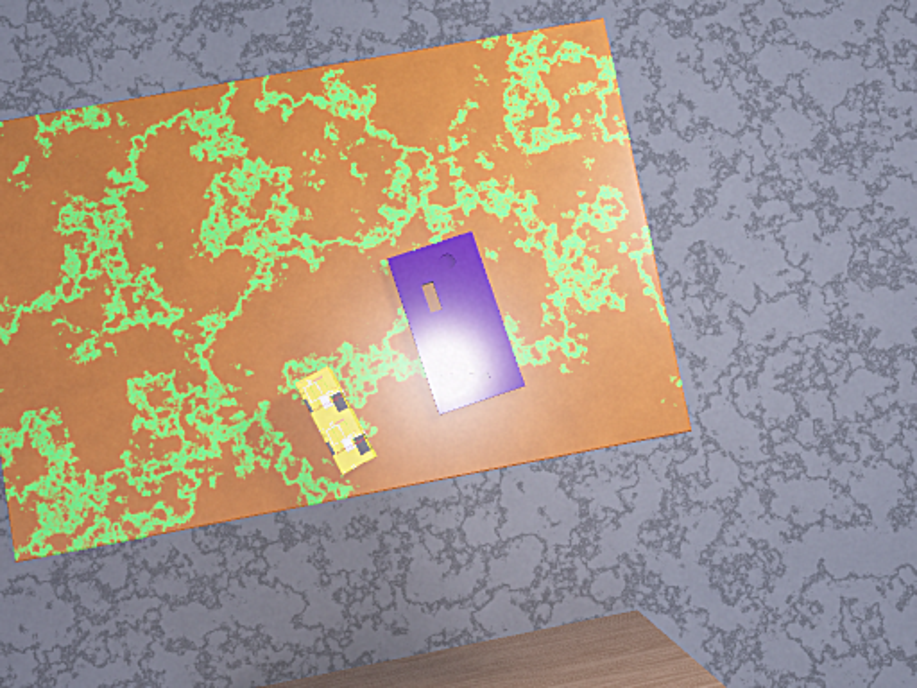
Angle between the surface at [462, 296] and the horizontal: 0 deg
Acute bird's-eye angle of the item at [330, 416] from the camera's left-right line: 62 deg
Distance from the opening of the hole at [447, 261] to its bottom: 0.4 cm
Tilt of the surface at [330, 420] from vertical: 90 deg
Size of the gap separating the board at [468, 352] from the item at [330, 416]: 8.6 cm
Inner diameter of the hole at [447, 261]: 1.9 cm
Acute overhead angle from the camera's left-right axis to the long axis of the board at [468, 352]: 71 deg
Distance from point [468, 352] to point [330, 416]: 17.6 cm
